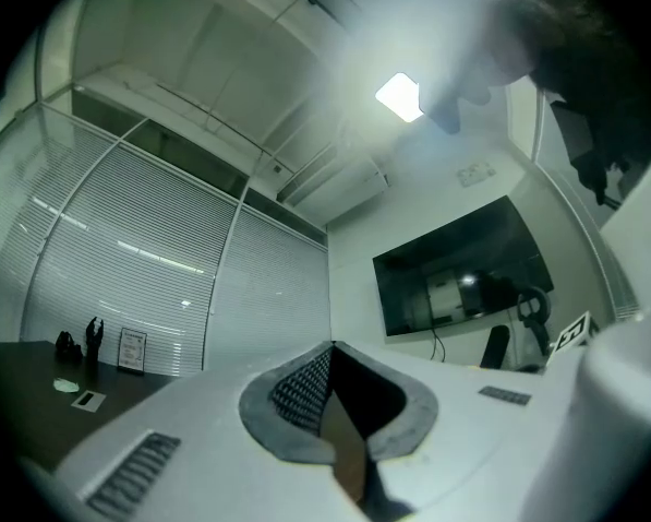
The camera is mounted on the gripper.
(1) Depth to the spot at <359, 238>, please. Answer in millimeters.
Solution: around 2091 mm
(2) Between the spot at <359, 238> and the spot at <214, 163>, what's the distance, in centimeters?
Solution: around 188.2 cm
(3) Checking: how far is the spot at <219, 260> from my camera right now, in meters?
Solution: around 1.203 m
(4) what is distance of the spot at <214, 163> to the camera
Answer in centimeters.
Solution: around 136.5 cm
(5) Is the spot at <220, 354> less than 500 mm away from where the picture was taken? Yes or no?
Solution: no
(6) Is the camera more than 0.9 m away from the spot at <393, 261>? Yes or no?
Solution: yes
